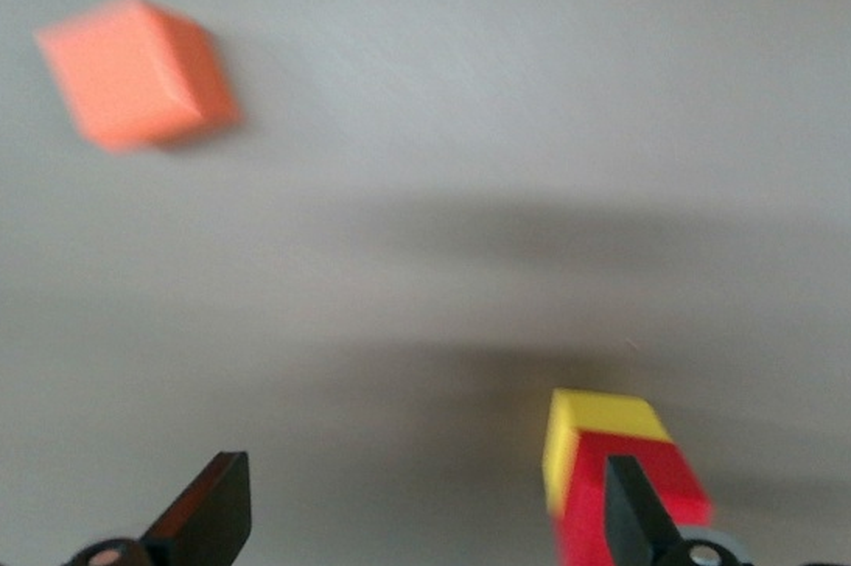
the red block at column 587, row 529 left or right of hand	right
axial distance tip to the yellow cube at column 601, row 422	5.2 in
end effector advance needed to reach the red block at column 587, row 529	3.2 in
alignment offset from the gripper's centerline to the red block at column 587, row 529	2.4 in to the right and 2.6 in down
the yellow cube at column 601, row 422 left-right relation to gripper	right
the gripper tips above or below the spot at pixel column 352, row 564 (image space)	above
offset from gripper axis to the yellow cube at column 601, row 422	3.0 in to the right and 1.6 in down
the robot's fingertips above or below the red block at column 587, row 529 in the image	above
